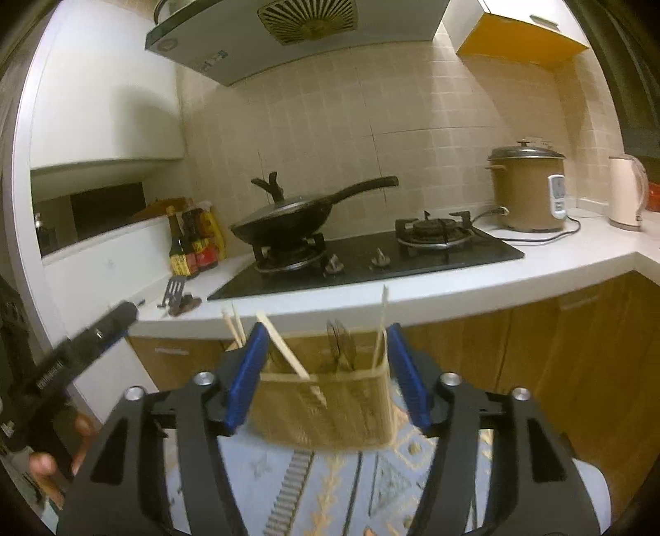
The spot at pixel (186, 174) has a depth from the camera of 98.0 centimetres.
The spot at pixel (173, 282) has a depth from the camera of 53.7 centimetres.
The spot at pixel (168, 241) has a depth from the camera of 84.0 centimetres.
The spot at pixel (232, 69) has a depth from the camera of 71.5 centimetres.
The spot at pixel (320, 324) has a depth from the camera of 42.7 centimetres.
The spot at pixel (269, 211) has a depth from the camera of 59.4 centimetres.
